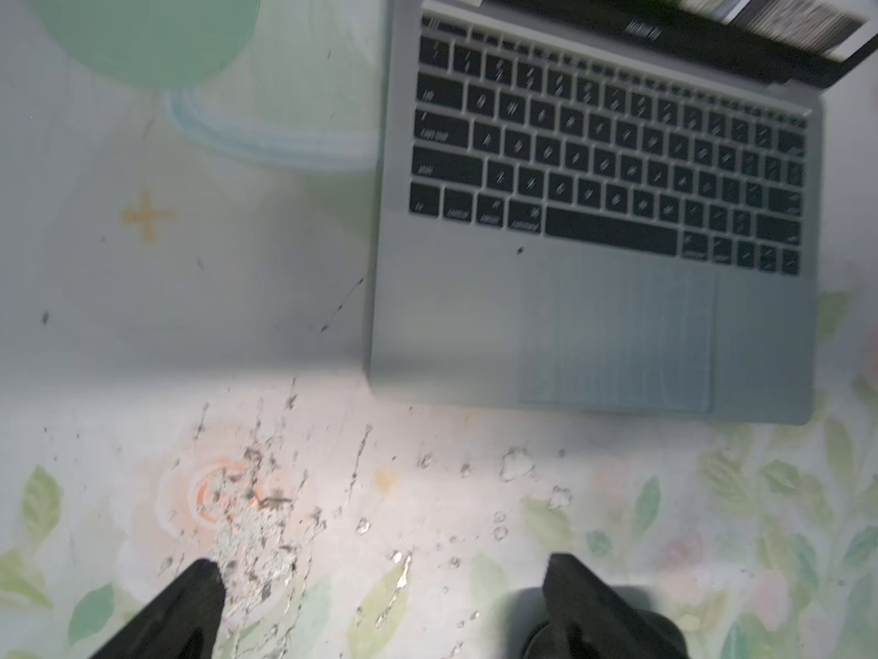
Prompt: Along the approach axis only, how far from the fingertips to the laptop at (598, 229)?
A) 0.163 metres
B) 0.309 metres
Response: A

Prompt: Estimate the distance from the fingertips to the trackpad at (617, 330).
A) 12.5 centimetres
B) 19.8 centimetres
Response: B

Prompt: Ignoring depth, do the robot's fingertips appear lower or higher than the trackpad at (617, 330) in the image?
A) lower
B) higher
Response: A

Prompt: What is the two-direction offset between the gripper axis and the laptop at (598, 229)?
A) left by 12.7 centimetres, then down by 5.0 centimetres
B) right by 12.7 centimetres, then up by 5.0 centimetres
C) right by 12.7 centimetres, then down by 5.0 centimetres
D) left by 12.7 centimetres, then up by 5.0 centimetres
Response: B

